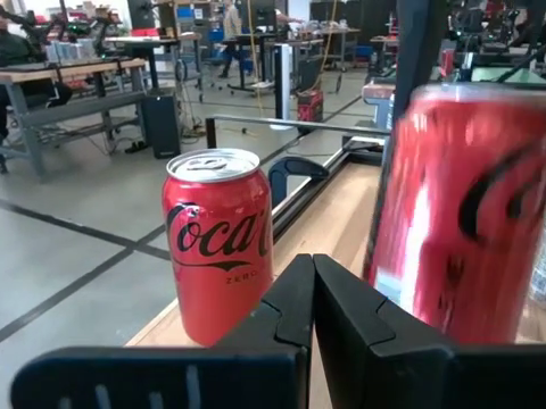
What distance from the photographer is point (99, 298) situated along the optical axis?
1.705 m

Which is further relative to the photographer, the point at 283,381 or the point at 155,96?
the point at 155,96

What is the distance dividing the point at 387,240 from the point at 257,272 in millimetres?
96

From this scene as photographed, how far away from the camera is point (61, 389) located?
36mm

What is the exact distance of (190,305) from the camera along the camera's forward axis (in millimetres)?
230

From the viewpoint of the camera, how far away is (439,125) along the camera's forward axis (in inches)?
5.27

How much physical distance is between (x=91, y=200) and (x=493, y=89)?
292.4cm

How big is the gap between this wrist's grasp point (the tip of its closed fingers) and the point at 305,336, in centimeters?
4.9

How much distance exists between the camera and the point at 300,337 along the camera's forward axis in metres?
0.060

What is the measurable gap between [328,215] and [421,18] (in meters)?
0.376

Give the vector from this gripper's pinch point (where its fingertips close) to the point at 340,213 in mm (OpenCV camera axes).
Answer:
(85, -8, 417)

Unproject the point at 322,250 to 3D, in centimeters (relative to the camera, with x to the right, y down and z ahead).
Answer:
(5.9, 5.5, 43.7)

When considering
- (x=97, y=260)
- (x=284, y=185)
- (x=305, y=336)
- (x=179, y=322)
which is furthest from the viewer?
(x=97, y=260)

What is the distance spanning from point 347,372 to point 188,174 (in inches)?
6.08

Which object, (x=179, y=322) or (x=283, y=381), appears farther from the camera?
(x=179, y=322)

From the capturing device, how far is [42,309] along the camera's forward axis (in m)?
1.643

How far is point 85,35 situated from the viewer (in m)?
3.379

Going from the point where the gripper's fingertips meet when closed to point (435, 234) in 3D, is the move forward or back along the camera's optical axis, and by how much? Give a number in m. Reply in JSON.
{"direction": "forward", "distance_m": 0.026}

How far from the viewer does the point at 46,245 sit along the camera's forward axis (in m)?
2.135

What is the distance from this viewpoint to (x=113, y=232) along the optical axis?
2268mm

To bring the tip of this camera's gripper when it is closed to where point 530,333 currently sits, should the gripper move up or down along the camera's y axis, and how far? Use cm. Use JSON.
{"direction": "down", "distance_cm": 9.1}

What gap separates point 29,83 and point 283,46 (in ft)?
7.740

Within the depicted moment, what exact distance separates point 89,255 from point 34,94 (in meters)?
1.743

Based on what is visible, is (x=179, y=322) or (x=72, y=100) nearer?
(x=179, y=322)

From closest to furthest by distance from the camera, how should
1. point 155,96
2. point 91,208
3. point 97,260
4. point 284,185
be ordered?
point 284,185 → point 97,260 → point 91,208 → point 155,96

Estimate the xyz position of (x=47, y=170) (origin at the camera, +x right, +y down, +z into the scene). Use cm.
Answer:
(-199.6, -29.7, 327.7)

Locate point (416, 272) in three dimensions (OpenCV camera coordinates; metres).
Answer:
(0.055, 0.026, 0.140)
